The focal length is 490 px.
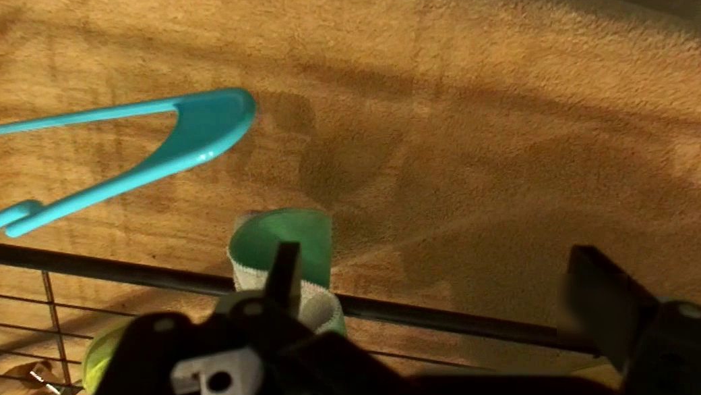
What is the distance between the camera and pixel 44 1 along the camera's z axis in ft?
1.25

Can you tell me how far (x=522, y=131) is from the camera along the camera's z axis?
1.356 ft

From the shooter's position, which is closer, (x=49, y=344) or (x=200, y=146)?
(x=200, y=146)

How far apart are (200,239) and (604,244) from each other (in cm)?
38.3

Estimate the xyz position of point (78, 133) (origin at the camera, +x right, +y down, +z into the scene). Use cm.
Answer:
(-24.2, -5.7, 43.6)

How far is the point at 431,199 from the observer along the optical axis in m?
0.45

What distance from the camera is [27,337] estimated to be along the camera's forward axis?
56.2cm

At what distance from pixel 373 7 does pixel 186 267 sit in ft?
1.02

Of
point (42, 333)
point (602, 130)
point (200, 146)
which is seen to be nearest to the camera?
point (200, 146)

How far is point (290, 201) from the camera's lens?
0.46 meters

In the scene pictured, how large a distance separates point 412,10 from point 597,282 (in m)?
0.28

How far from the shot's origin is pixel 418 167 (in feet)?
1.42

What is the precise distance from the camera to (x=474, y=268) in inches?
19.00

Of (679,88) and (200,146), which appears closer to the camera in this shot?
(200,146)

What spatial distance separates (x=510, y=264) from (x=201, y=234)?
302 mm

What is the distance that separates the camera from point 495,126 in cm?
41.3

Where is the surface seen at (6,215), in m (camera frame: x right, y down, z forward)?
(-0.149, 0.008, 0.210)

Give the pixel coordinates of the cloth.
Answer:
[300, 235]
